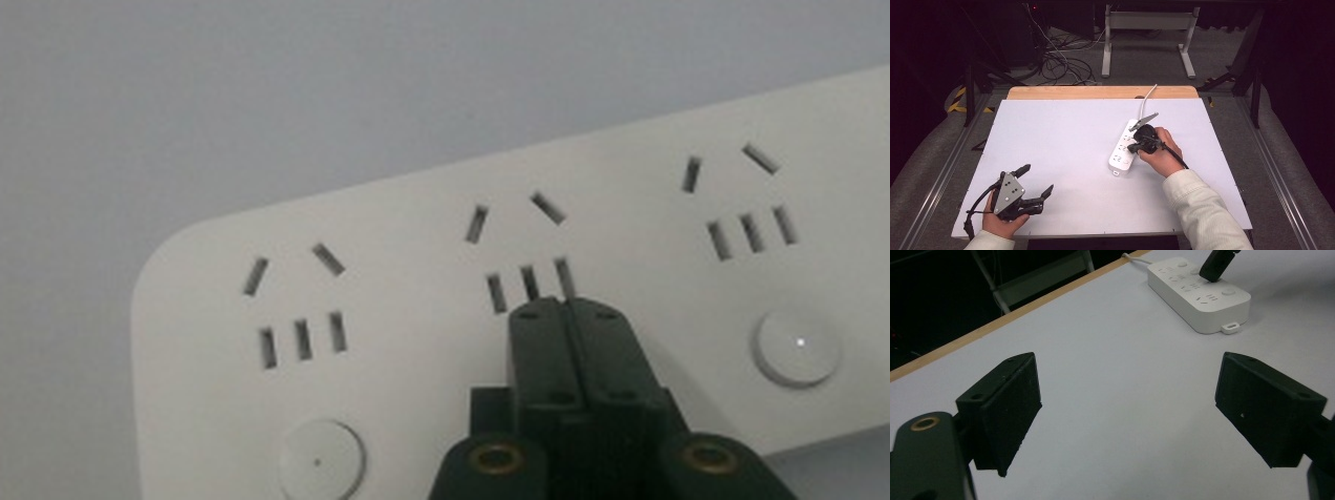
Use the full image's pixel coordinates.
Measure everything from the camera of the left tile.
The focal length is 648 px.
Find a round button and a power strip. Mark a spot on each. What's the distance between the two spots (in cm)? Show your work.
Round button: at (795, 349), depth ≈ 10.9 cm
Power strip: at (635, 236), depth ≈ 11.7 cm
Gap in the image plane ≈ 3.2 cm
Depth gap = 11.7 - 10.9 = 0.8 cm
Straight-line distance = √(gap in the image plane² + depth gap²) = √(3.2² + 0.8²) = 3.3 cm
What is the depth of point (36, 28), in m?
0.18
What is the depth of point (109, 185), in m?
0.16
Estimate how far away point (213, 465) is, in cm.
10.8
